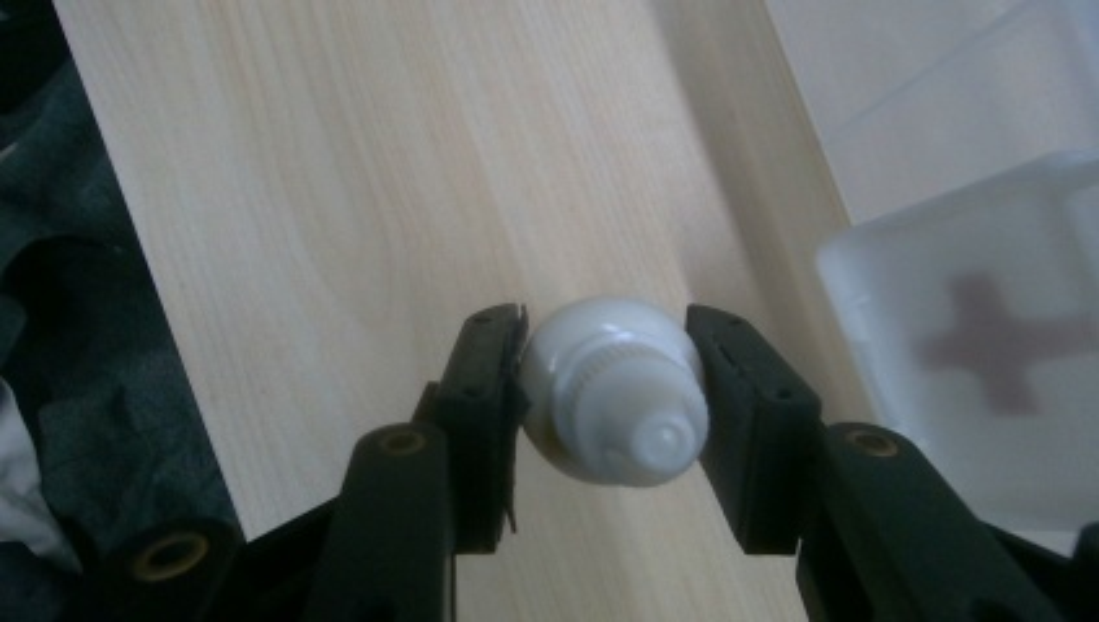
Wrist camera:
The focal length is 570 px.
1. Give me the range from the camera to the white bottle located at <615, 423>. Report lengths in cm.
About 7.5 centimetres from the camera.
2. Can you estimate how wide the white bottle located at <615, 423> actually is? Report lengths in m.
0.027 metres, roughly.
